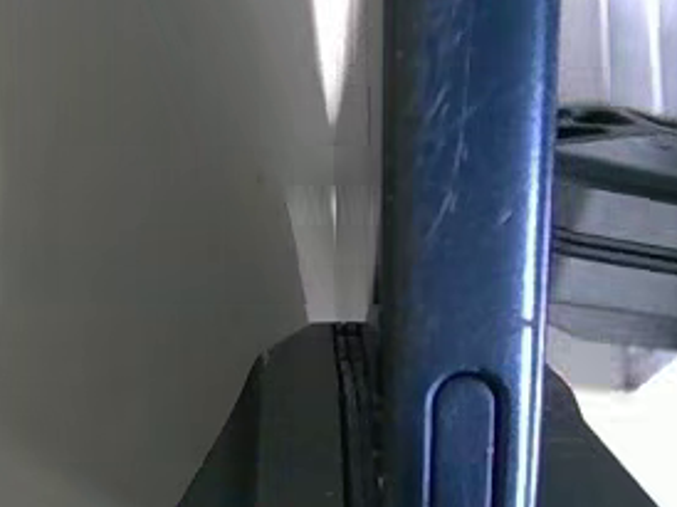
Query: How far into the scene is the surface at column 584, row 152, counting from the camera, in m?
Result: 0.126 m
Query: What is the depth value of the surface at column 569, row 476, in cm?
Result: 7.3 cm
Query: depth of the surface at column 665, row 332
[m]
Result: 0.141 m
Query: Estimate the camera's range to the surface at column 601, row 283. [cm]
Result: 13.5 cm
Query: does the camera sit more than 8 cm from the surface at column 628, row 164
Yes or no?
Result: Yes
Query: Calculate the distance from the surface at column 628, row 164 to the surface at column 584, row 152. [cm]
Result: 0.7 cm
